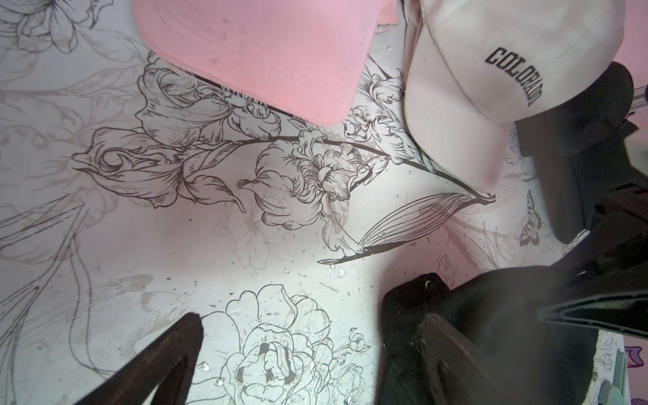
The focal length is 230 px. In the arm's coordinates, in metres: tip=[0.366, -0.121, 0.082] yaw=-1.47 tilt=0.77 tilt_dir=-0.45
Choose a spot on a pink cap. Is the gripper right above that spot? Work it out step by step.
Pink cap: pixel (262, 52)
Spot straight below the gripper: (266, 291)
Error right in the image ≈ -0.020 m
Error up in the image ≈ 0.129 m
Image right, in the arm's axes = (cos(yaw), sin(yaw)) = (cos(-1.47), sin(-1.47)) = (0.101, -0.995)
Image up, in the arm's axes = (-sin(yaw), cos(yaw)) = (0.995, 0.101)
Move = error right · image right + error up · image up = -0.020 · (0.101, -0.995) + 0.129 · (0.995, 0.101) = (0.126, 0.033) m
Goal = tip + move = (0.366, -0.121) + (0.126, 0.033) = (0.492, -0.088) m
Distance to move = √(0.126² + 0.033²) = 0.130 m
Lined up (within 0.02 m)? 0.130 ≥ 0.02, so no
